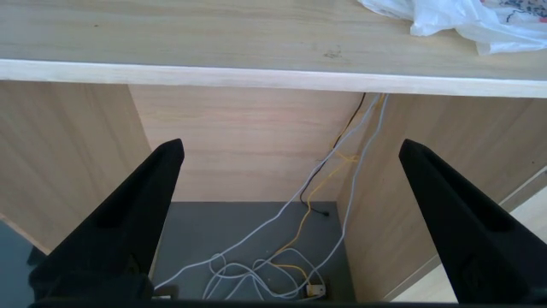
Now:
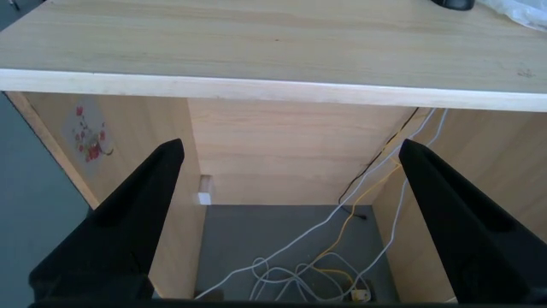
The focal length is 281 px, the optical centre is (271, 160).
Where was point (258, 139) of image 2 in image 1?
[208, 135]
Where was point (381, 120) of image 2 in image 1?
[328, 114]
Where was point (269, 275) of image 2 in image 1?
[226, 271]
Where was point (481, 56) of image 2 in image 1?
[290, 37]
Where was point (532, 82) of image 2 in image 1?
[315, 60]
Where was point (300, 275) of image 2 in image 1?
[256, 271]
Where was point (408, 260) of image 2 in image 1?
[360, 255]
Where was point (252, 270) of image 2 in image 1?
[209, 266]
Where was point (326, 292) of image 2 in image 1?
[280, 287]
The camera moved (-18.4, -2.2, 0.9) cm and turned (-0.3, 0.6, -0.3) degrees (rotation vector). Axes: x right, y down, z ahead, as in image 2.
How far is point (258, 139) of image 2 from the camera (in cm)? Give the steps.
Same point in image 1: (208, 135)
Lens distortion: small
With the camera's turn undone = (208, 135) rotated by (0.3, -0.6, 0.3) degrees = (205, 133)
Parallax in x = 205 - 258 = -53 px
Pixels from centre = 205 - 271 = -66 px
Depth = (focal length * move right - pixels from centre * move ahead) / parallax = (281 * (-18.4) - (-66) * 0.9) / (-53) = (-5170.4 - (-59.4)) / (-53) = -5111 / (-53) = 96.4 cm
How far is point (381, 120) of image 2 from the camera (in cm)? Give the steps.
Same point in image 1: (328, 114)
Lens distortion: small
With the camera's turn undone = (328, 114) rotated by (0.3, -0.6, 0.3) degrees = (325, 113)
Parallax in x = 325 - 381 = -56 px
Pixels from centre = 325 - 271 = 54 px
Depth = (focal length * move right - pixels from centre * move ahead) / parallax = (281 * (-18.4) - 54 * 0.9) / (-56) = (-5170.4 - 48.6) / (-56) = -5219 / (-56) = 93.2 cm
